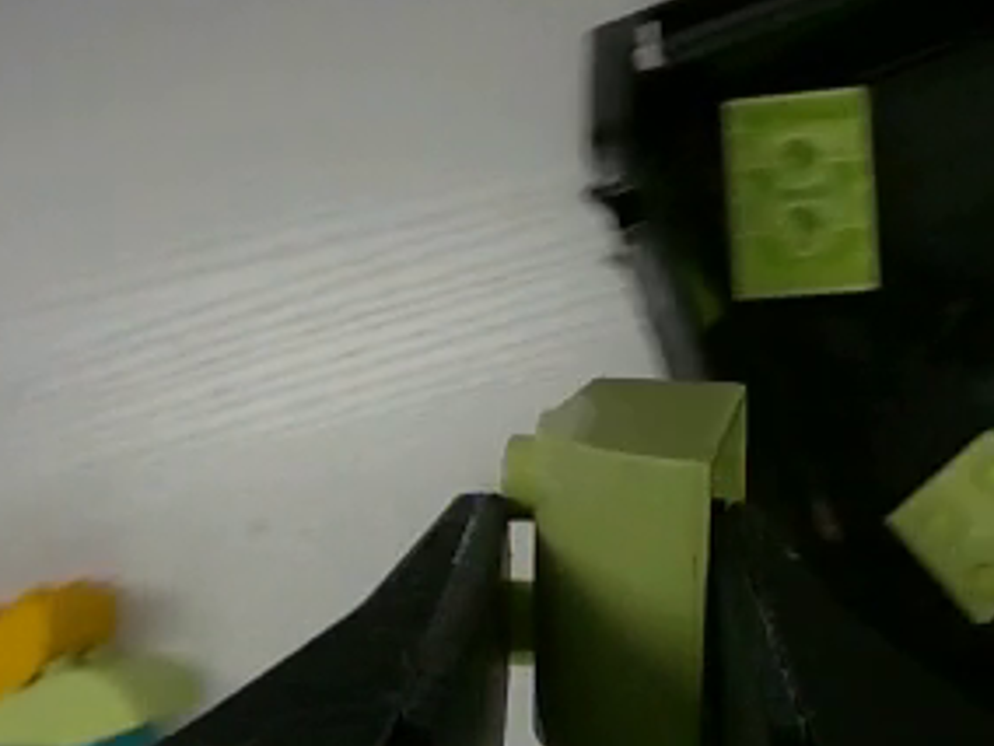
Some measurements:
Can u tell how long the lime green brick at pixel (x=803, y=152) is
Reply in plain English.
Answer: Physically, the lime green brick at pixel (x=803, y=152) is about 47 mm in length.
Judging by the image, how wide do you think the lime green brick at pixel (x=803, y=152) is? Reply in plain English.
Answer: The true width of the lime green brick at pixel (x=803, y=152) is 33 mm.
